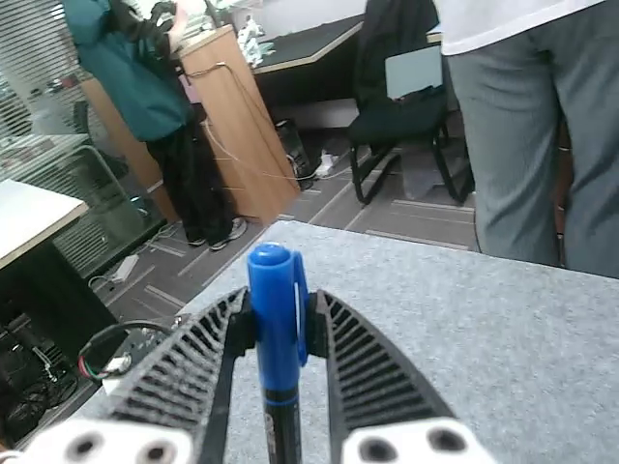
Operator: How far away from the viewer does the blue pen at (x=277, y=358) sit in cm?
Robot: 13.3 centimetres
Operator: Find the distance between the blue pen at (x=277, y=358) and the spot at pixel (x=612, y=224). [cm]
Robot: 83.2 centimetres
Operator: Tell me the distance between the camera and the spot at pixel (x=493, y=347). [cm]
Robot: 43.8 centimetres
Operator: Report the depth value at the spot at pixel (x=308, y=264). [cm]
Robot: 64.8 centimetres
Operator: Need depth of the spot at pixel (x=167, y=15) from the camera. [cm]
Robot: 162.5 centimetres
